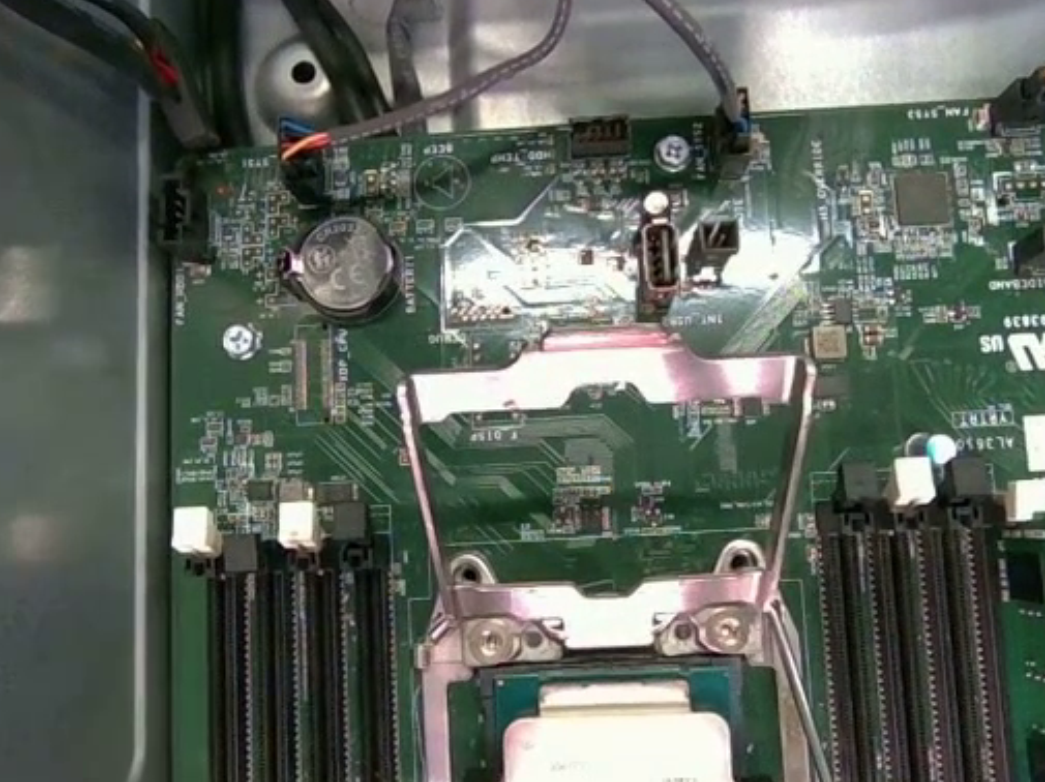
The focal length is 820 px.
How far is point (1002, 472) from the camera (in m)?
0.167
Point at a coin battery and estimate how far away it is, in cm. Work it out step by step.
Location: (342, 265)
Edges: (310, 232), (382, 311)
Apparent size = √((382 - 310)² + (311 - 232)²) = 107 px
Actual size ≈ 2.3 cm
Distance from the camera = focal length · actual size / apparent size = 820 · 2.3 / 107 = 17.6 cm
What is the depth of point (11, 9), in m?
0.124
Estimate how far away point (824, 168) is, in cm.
17.5
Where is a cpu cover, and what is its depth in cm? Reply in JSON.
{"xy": [599, 379], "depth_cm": 12.1}
